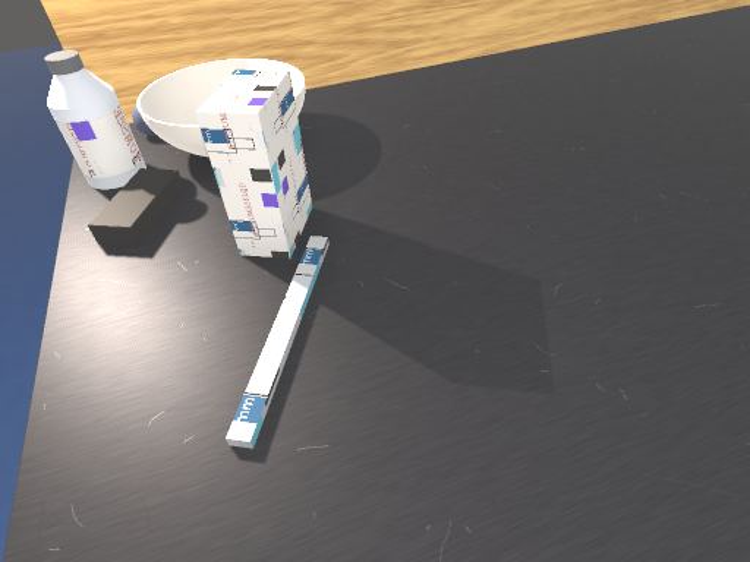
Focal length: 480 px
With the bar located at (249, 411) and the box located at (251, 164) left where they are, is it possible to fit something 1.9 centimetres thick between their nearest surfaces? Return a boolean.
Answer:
false
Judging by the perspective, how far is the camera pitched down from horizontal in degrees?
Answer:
44
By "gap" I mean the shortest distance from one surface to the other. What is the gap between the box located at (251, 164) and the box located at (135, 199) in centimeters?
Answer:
10.1
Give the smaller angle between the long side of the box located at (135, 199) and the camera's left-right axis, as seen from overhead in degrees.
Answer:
82
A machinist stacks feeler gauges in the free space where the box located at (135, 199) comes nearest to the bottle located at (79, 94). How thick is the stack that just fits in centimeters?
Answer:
2.3
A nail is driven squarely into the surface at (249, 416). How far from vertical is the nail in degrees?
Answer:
1
